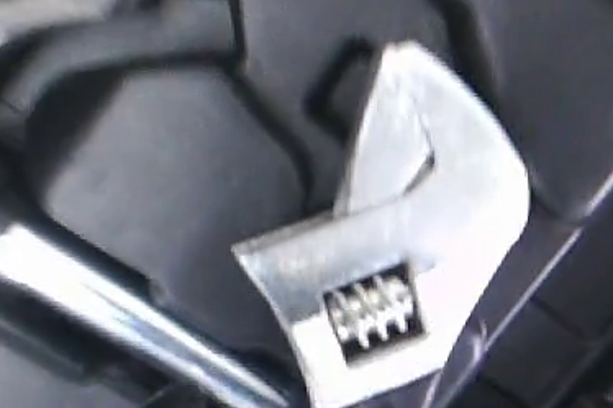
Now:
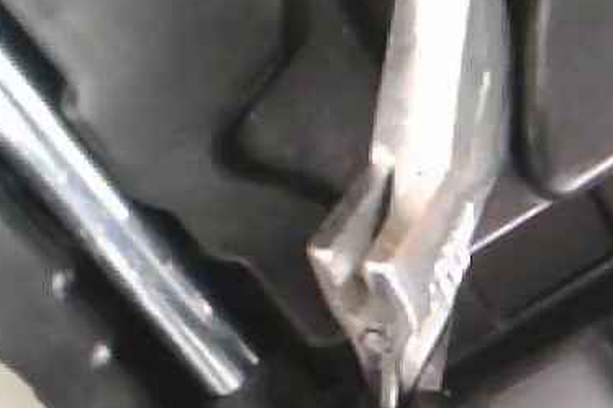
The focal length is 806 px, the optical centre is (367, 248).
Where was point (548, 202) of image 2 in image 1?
[580, 227]
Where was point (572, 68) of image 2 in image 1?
[544, 113]
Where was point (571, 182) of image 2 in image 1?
[589, 205]
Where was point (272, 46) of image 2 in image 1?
[293, 192]
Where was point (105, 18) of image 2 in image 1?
[161, 222]
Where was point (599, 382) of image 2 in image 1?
out of view
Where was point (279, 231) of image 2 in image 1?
hidden
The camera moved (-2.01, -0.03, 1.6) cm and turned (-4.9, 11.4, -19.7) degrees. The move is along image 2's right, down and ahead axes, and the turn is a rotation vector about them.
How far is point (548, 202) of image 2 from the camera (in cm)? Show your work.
Same point in image 1: (580, 227)
Lens distortion: small
Without the rotation = (580, 227) rotated by (4.9, -11.4, 19.7) degrees = (425, 205)
Disparity in x = 425 − 548 = -123 px
Pixels from centre = 425 − 367 = 58 px
Depth = (focal length × move right − pixels from centre × move ahead) / disparity = (806 × (-2.01) − 58 × 1.6) / (-123) = (-1620.06 − 92.8) / (-123) = -1712.86 / (-123) = 13.9 cm
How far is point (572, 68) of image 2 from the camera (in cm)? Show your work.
Same point in image 1: (544, 113)
Lens distortion: small
Without the rotation = (544, 113) rotated by (4.9, -11.4, 19.7) degrees = (431, 87)
Disparity in x = 431 − 572 = -141 px
Pixels from centre = 431 − 367 = 64 px
Depth = (focal length × move right − pixels from centre × move ahead) / disparity = (806 × (-2.01) − 64 × 1.6) / (-141) = (-1620.06 − 102.4) / (-141) = -1722.46 / (-141) = 12.2 cm
